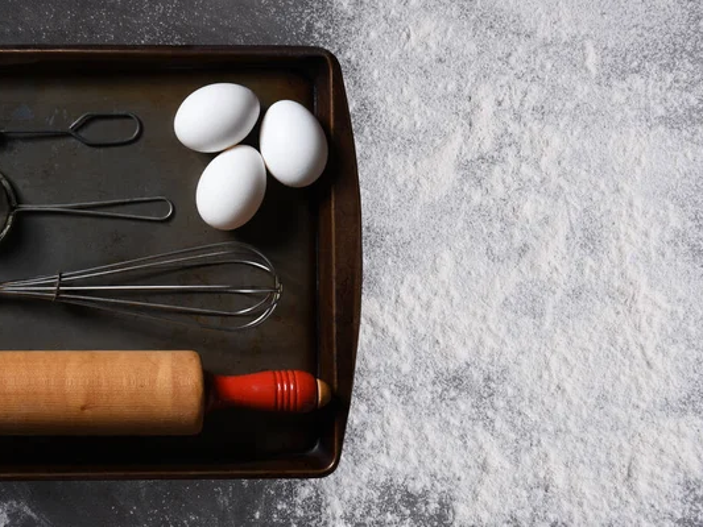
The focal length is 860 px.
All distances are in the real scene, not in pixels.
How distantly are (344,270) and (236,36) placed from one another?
0.26 meters

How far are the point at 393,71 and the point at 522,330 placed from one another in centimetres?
28

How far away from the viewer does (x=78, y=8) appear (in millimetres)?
834

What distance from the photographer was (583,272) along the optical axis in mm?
831

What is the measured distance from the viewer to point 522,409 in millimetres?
821

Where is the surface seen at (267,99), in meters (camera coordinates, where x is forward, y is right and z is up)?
(0.78, -0.08, 0.15)

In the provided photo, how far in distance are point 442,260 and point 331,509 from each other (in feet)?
0.85

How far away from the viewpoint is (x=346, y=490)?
82cm

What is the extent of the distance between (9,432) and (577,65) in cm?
62

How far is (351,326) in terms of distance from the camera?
78cm

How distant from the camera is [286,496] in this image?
83 centimetres

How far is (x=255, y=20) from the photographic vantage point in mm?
852

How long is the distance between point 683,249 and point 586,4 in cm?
26

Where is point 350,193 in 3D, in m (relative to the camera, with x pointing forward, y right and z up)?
(0.79, 0.00, 0.06)

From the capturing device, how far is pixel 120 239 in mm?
763

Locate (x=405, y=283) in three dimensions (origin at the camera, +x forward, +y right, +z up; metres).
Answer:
(0.82, 0.05, -0.02)

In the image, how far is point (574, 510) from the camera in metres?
0.82

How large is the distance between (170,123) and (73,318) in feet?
0.63
